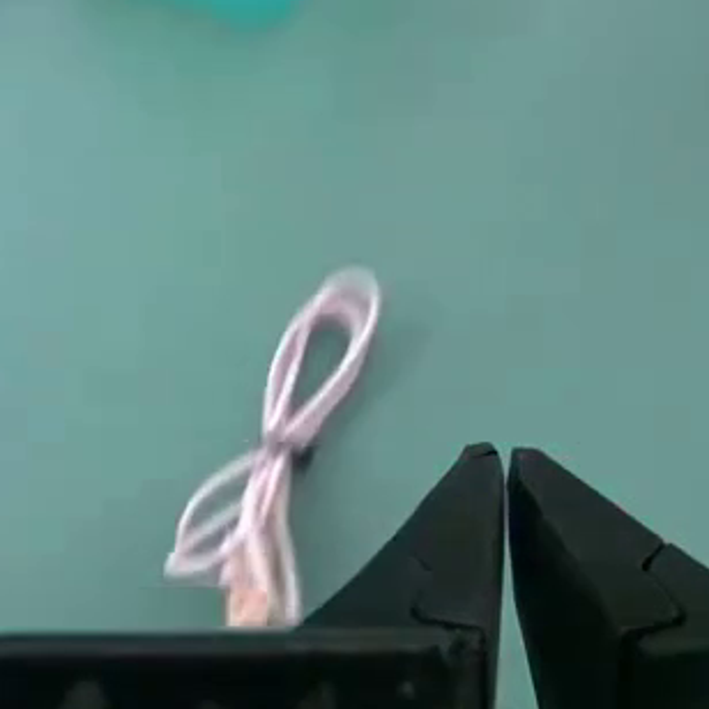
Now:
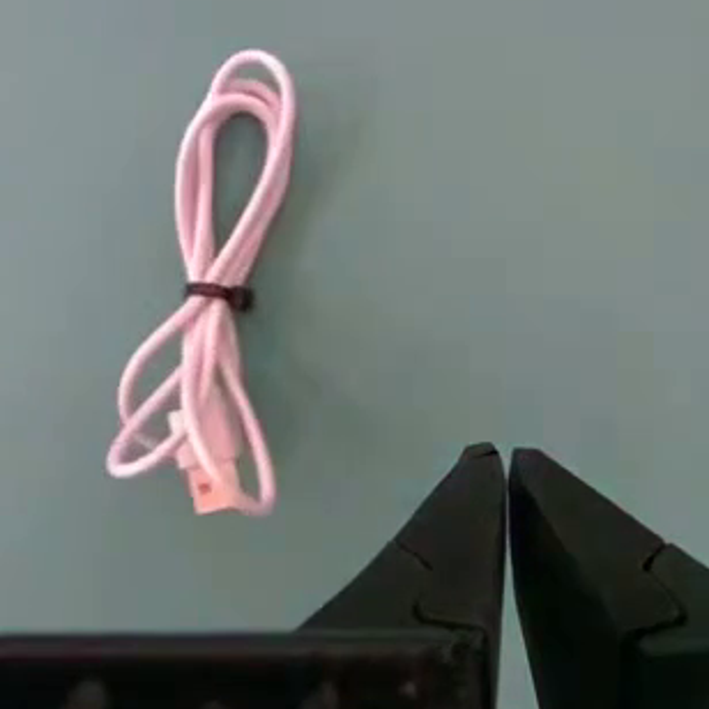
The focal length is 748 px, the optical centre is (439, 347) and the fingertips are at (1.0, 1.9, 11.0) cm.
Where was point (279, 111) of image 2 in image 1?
[366, 317]
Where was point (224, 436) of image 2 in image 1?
[266, 561]
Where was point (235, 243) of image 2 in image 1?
[309, 412]
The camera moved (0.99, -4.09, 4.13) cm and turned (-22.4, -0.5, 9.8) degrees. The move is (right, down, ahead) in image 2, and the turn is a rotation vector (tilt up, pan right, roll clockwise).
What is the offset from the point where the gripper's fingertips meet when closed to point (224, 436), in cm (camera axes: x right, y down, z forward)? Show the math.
In image 1: (266, 561)
Lens distortion: small
With the camera's turn undone = (266, 561) rotated by (22.4, 0.5, -9.8) degrees = (292, 289)
Disparity in y = 289 - 436 = -147 px
Pixels from centre = 289 - 347 = -58 px
Depth = (focal length × move down - pixels from centre × move ahead) / disparity = (748 × (-4.09) - (-58) × 4.13) / (-147) = (-3059.32 - (-239.54)) / (-147) = -2819.78 / (-147) = 19.2 cm
Right of the camera = (x - centre x) × depth / focal length = (224 - 439) × 19.2 / 748 = -5.5 cm
Down from the camera = (y - centre y) × depth / focal length = (436 - 347) × 19.2 / 748 = 2.3 cm
From the fingertips = (right, down, depth) - fingertips = (-5.5, 2.3, 19.2) - (1.0, 1.9, 11.0) = (-6.5, 0.4, 8.2) cm
Would closing now pinch that exact spot? no
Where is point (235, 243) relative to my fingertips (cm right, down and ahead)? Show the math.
In image 1: (309, 412)
Lens distortion: small
With the camera's turn undone = (309, 412) rotated by (22.4, 0.5, -9.8) degrees = (299, 136)
Disparity in y = 136 - 243 = -107 px
Pixels from centre = 136 - 347 = -211 px
Depth = (focal length × move down - pixels from centre × move ahead) / disparity = (748 × (-4.09) - (-211) × 4.13) / (-107) = (-3059.32 - (-871.43)) / (-107) = -2187.89 / (-107) = 20.4 cm
Right of the camera = (x - centre x) × depth / focal length = (235 - 439) × 20.4 / 748 = -5.6 cm
Down from the camera = (y - centre y) × depth / focal length = (243 - 347) × 20.4 / 748 = -2.8 cm
From the fingertips = (right, down, depth) - fingertips = (-5.6, -2.8, 20.4) - (1.0, 1.9, 11.0) = (-6.6, -4.7, 9.4) cm
Would closing now pinch that exact spot? no
